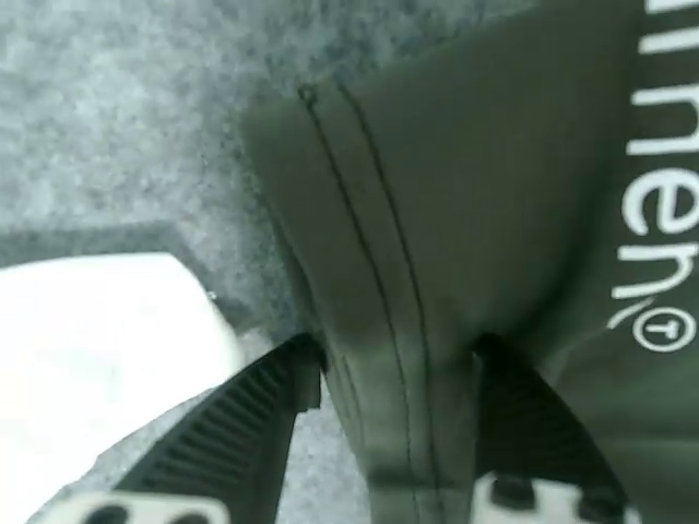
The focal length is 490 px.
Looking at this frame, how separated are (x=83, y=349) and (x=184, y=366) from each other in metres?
0.022

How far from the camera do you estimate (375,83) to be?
8.3 cm

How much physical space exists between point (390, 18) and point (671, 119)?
0.166 feet

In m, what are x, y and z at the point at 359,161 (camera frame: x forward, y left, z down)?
(0.088, -0.002, -0.018)

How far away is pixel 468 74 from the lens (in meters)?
0.083

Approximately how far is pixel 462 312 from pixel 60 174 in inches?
3.27

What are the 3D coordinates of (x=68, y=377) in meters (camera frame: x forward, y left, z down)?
(0.114, 0.064, 0.026)

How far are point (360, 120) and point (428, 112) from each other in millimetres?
12

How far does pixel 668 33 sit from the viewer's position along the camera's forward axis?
7.8 cm

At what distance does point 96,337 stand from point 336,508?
90 mm

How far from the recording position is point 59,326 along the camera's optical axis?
106 millimetres

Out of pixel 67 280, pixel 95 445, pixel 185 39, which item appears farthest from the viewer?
pixel 95 445

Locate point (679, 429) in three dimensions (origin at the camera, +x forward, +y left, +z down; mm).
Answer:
(119, -81, 40)

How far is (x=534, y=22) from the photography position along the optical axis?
79 mm

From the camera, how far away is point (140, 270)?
0.329 feet

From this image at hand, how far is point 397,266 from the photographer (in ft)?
0.323

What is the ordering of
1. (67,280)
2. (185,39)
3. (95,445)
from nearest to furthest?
(185,39) < (67,280) < (95,445)

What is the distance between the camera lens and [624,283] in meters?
0.101

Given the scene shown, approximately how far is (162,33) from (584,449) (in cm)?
9.7

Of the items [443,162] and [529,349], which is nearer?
[443,162]

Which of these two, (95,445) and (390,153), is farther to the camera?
(95,445)

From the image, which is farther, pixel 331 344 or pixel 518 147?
pixel 331 344

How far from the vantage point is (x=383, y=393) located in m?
0.116
